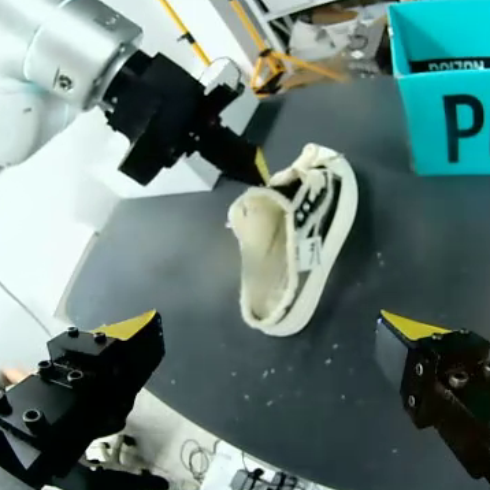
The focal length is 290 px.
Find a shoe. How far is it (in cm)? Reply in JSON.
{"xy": [289, 223], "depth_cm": 29.1}
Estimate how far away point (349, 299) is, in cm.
31.0
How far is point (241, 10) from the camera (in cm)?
169.8
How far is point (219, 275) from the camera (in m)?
0.42
